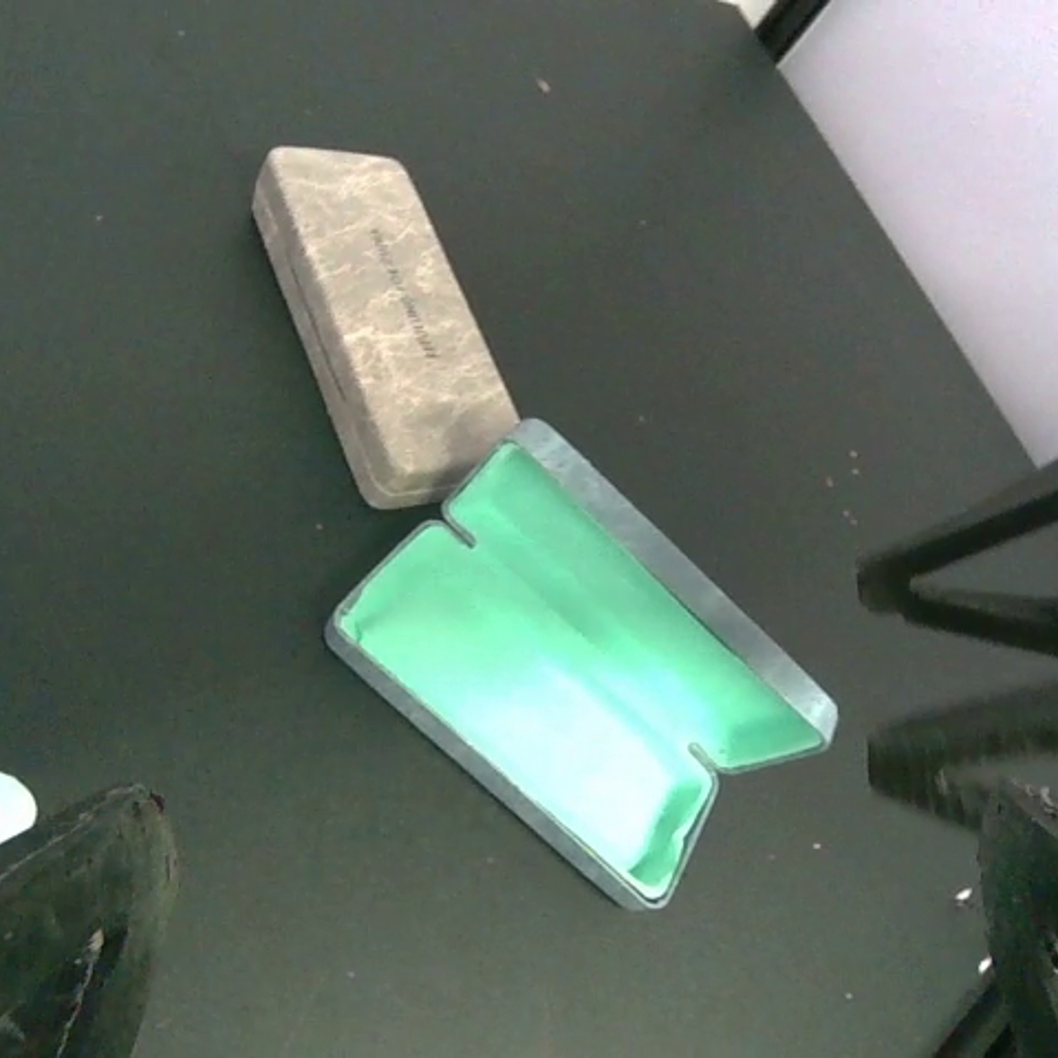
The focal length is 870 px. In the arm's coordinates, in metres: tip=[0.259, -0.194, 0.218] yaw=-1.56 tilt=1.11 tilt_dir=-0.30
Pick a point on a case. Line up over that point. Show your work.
Case: at (404, 364)
Where the gripper would land: (209, 984)
Error right in the picture ≈ 0.016 m
Error up in the picture ≈ 0.218 m
Picture right, in the arm's axes = (cos(yaw), sin(yaw)) = (cos(-1.56), sin(-1.56)) = (0.011, -1.000)
Picture up, in the arm's axes = (-sin(yaw), cos(yaw)) = (1.000, 0.011)
Move = error right * picture right + error up * picture up = 0.016 * (0.011, -1.000) + 0.218 * (1.000, 0.011) = (0.218, -0.014) m
Target = tip + move = (0.259, -0.194) + (0.218, -0.014) = (0.477, -0.208) m
Length of the move = sqrt(0.218^2 + (-0.014)^2) = 0.218 m
Already lined up (within 0.02 m)? 0.218 >= 0.02, so no
